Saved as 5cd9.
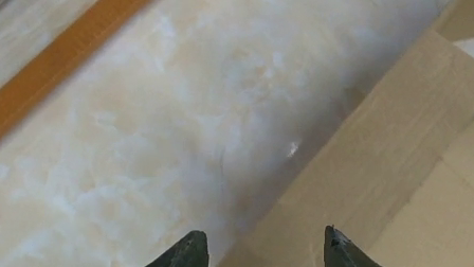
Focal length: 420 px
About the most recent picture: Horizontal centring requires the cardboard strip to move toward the right.
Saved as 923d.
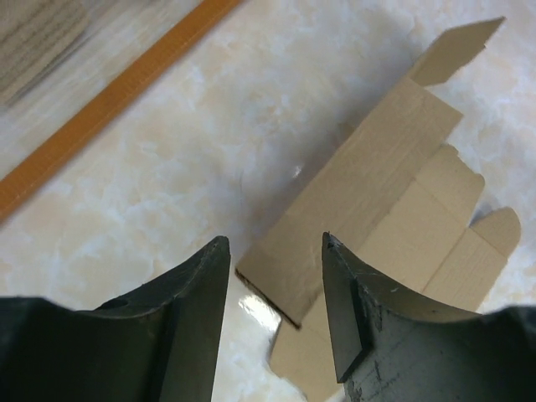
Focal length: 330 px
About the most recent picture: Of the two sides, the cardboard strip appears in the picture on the left.
